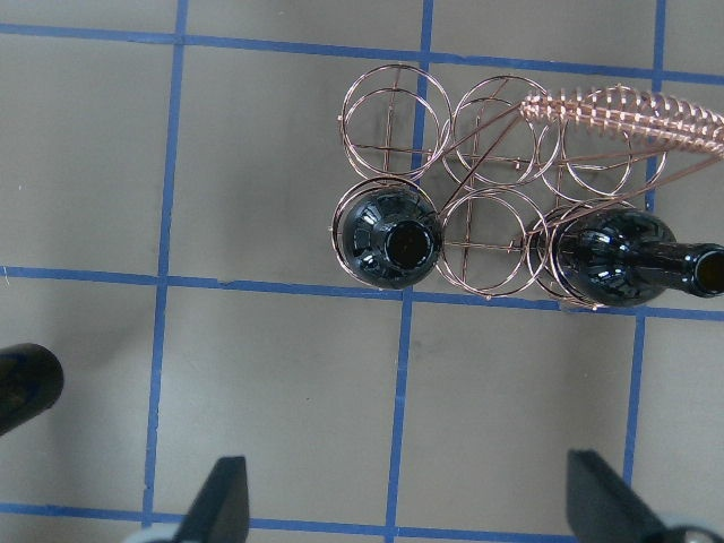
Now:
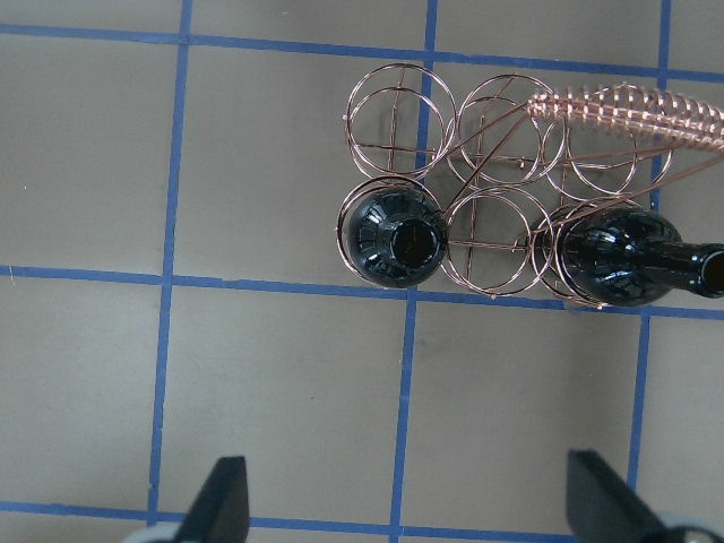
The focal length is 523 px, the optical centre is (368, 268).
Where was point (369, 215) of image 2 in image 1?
[364, 216]
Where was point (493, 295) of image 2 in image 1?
[488, 296]
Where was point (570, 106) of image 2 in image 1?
[563, 108]
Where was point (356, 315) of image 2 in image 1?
[352, 315]
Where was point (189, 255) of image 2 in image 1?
[184, 255]
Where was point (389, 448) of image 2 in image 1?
[385, 449]
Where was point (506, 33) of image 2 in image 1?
[501, 34]
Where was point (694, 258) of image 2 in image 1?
[687, 258]
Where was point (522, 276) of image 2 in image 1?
[517, 277]
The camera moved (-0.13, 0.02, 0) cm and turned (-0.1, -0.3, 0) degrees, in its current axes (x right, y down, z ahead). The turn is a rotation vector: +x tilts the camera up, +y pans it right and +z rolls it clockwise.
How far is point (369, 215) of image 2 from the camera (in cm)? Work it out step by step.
Same point in image 1: (364, 216)
Lens distortion: small
Without the rotation = (364, 216) rotated by (0.1, 0.3, 0) degrees = (367, 215)
Shift in x = 367 − 369 = -2 px, too small to triangulate
Depth ≈ 36.0 cm
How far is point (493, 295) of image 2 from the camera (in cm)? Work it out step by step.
Same point in image 1: (488, 296)
Lens distortion: small
Without the rotation = (488, 296) rotated by (0.1, 0.3, 0) degrees = (491, 295)
Shift in x = 491 − 493 = -2 px, too small to triangulate
Depth ≈ 50.2 cm
